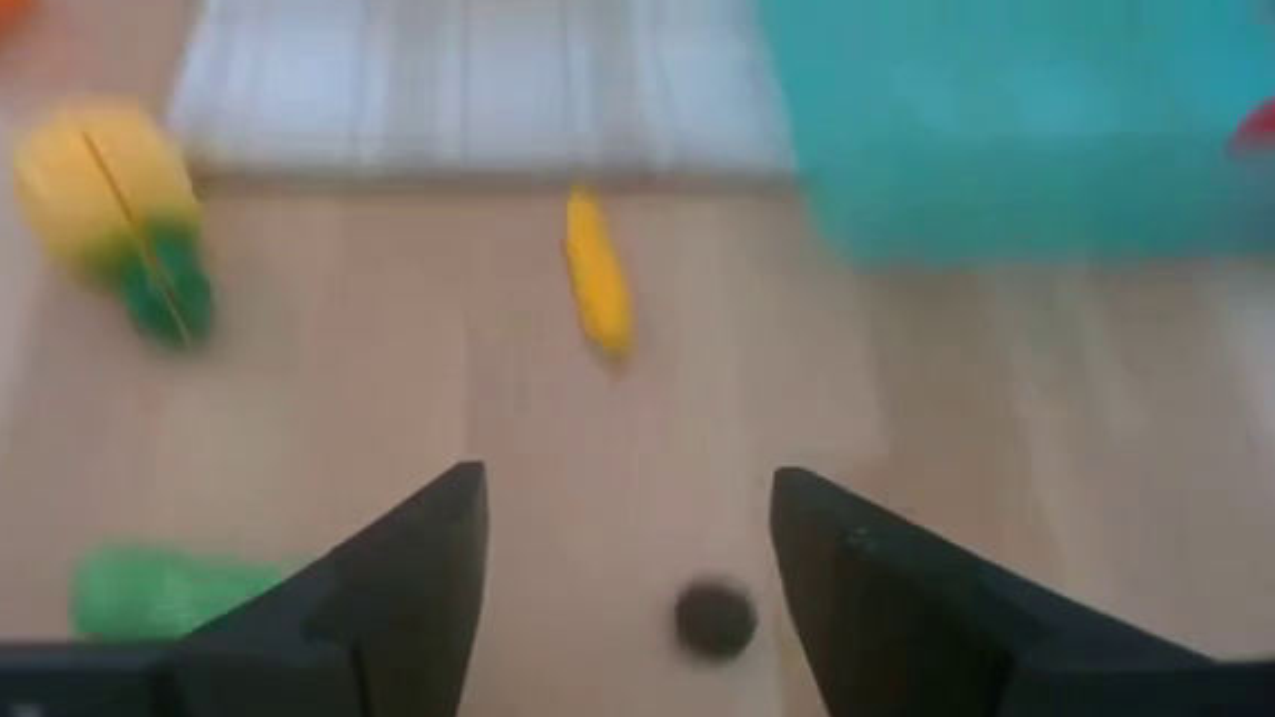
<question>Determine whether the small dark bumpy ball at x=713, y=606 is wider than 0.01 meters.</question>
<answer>yes</answer>
